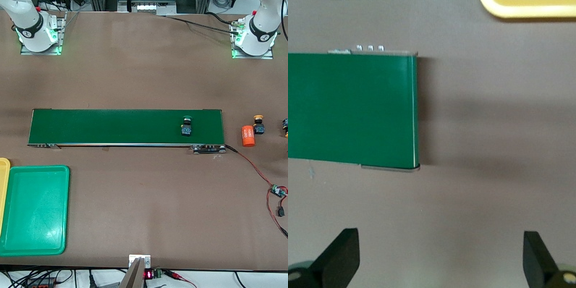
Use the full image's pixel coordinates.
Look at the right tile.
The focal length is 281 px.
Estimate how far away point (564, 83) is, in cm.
38.9
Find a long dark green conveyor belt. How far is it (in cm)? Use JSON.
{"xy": [323, 105], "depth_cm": 37.4}
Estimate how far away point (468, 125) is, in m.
0.427
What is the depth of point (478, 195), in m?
0.462
